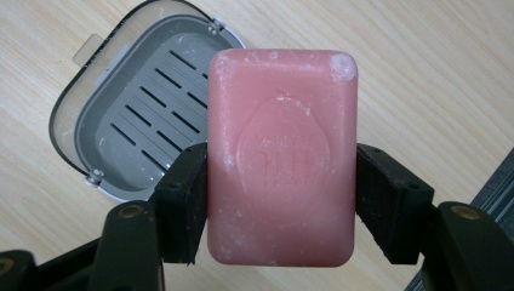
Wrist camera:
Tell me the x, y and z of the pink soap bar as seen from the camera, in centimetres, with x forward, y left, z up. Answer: (8.7, -0.9, 0.2)
